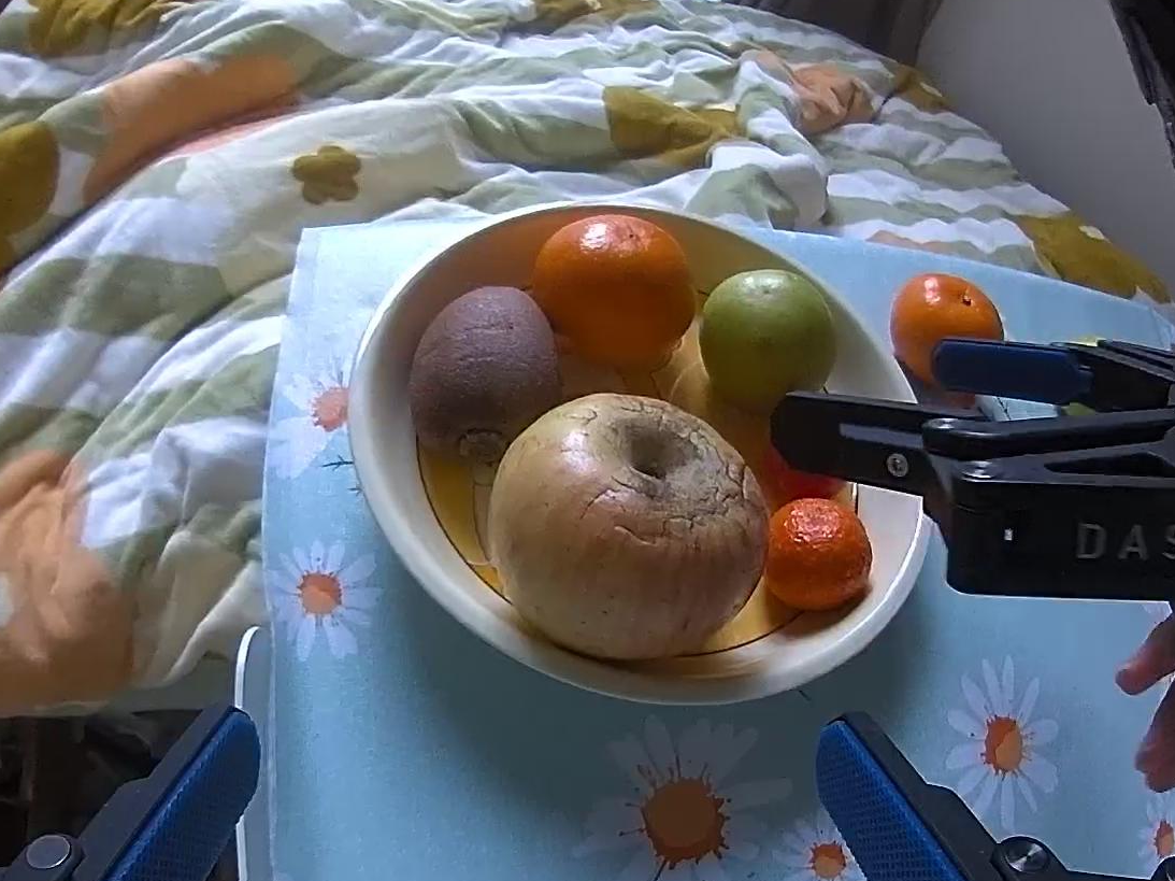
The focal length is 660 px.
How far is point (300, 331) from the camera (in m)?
0.25
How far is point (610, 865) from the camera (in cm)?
17.2
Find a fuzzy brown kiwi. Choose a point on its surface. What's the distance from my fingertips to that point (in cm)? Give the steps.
Where the fingertips would meet: at (539, 695), depth ≈ 13.1 cm
Fuzzy brown kiwi: at (484, 371), depth ≈ 19.5 cm
Ahead = object depth - fingertip depth = 19.5 - 13.1 = 6.4 cm
Right of the fingertips ≈ -1.7 cm
Down from the fingertips ≈ -8.0 cm
Distance = √(ahead² + right² + down²) = √(6.4² + (-1.7)² + (-8.0)²) = 10.4 cm
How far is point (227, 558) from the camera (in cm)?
39.0
